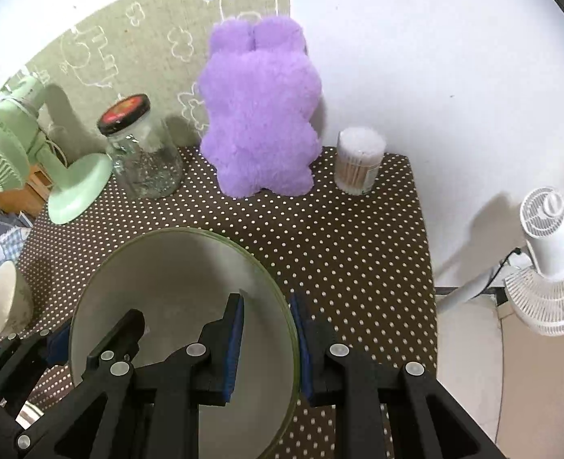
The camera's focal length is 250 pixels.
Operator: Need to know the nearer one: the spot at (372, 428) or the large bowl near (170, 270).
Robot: spot at (372, 428)
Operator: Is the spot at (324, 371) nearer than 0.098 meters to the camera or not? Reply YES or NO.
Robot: YES.
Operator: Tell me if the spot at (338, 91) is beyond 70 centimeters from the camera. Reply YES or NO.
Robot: NO.
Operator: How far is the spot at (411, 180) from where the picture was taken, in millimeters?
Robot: 320
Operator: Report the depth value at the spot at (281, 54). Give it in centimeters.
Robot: 21.5
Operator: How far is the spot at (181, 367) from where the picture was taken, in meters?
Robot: 0.065
